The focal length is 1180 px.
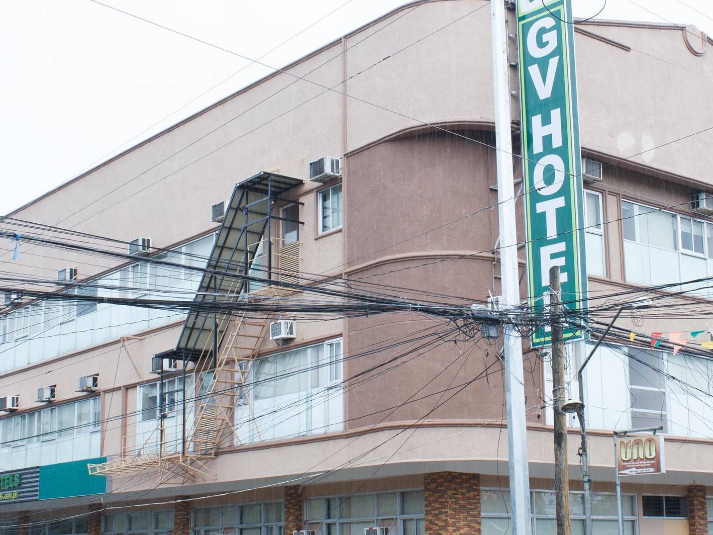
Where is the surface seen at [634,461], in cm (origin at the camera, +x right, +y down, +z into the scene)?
(540, 376, 2298)

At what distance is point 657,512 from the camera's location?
28.4 m

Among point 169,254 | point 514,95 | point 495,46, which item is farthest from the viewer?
point 169,254

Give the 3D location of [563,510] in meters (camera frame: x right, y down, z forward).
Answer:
(3.24, 3.80, 18.58)

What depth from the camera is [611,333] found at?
25119mm

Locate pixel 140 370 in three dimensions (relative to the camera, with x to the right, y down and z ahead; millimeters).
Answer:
(-5797, 2754, 31854)

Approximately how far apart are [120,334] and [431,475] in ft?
41.2

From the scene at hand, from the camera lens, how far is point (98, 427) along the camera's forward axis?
1317 inches

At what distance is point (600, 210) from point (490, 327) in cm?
705

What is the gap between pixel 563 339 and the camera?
20473mm

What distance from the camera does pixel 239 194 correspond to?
27033mm

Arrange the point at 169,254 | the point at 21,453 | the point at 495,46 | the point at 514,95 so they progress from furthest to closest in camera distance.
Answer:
the point at 21,453
the point at 169,254
the point at 514,95
the point at 495,46

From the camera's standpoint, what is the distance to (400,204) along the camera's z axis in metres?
24.3

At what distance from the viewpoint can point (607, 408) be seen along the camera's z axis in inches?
1014

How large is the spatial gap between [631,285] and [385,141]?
677cm

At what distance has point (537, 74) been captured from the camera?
2400cm

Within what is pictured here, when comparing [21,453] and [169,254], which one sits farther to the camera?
[21,453]

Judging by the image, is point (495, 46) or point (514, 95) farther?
point (514, 95)

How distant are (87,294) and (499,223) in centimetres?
1804

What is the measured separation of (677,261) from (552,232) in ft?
21.6

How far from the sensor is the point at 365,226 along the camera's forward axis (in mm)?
24922

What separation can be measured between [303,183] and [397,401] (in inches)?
245
